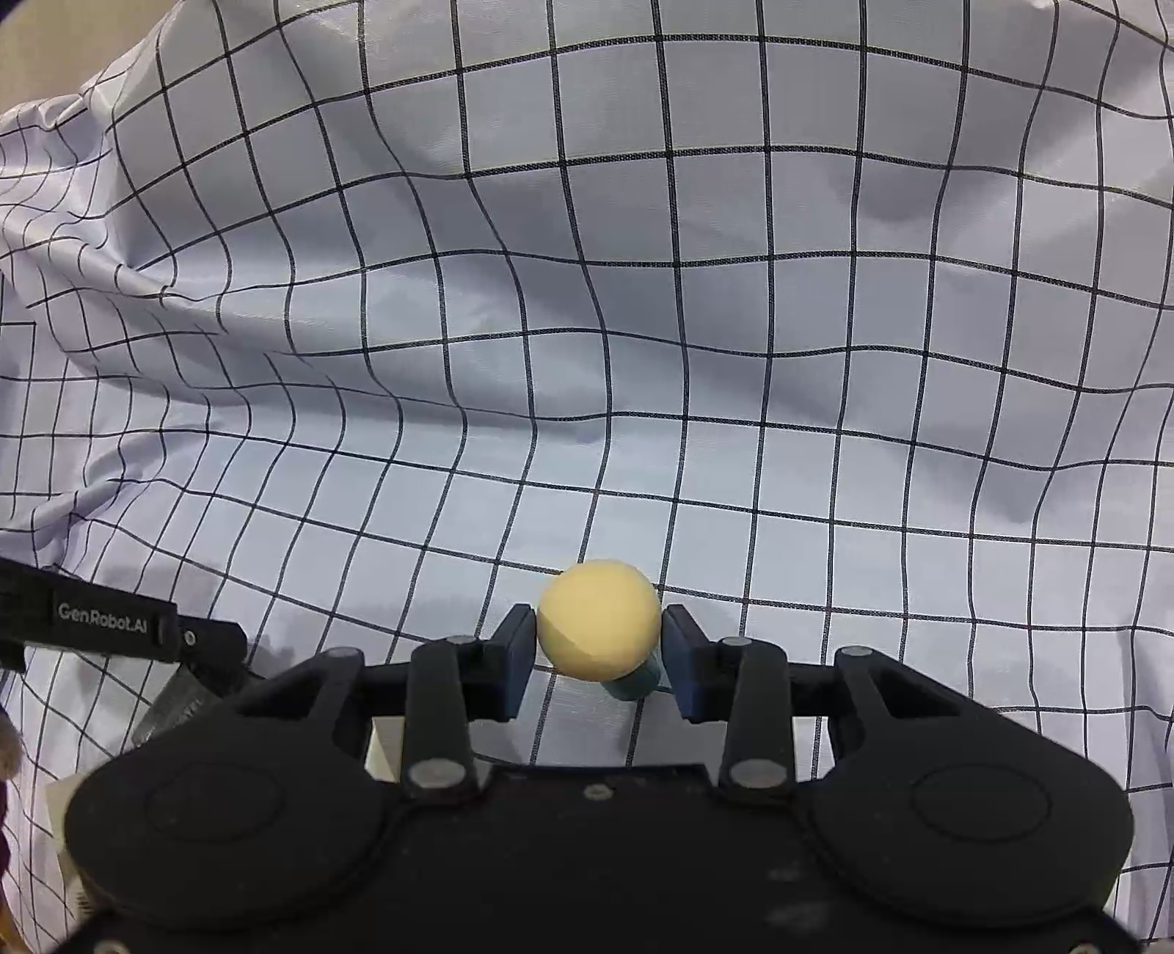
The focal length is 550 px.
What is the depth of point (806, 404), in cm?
22.7
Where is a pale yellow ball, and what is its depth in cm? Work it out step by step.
Pixel: (599, 620)
Edges: (537, 620), (660, 620)
Apparent size = 660 - 537 = 123 px
Real size ≈ 3.0 cm
Depth = focal length · real size / apparent size = 550 · 3.0 / 123 = 13.4 cm
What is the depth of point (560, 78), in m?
0.14
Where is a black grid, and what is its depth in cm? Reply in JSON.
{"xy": [660, 330], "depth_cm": 21.5}
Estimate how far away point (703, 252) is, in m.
0.18
